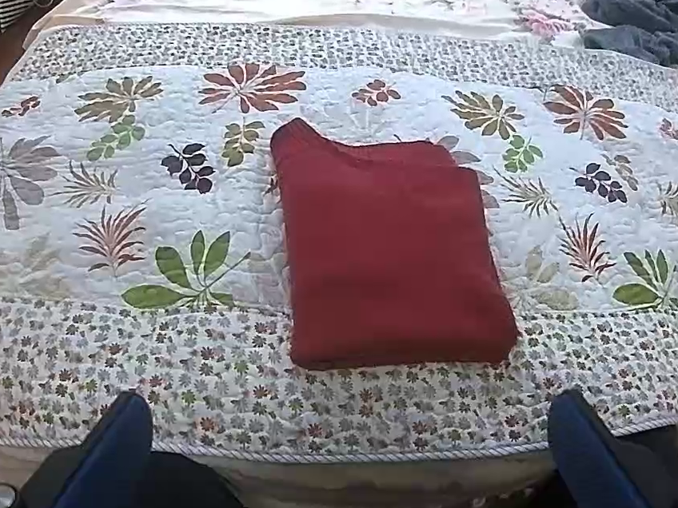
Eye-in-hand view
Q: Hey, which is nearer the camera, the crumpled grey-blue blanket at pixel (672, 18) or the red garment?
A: The red garment
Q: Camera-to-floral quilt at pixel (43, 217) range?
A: 51.3 centimeters
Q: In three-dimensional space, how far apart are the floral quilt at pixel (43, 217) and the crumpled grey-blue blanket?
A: 148.3 centimeters
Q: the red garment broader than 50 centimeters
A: No
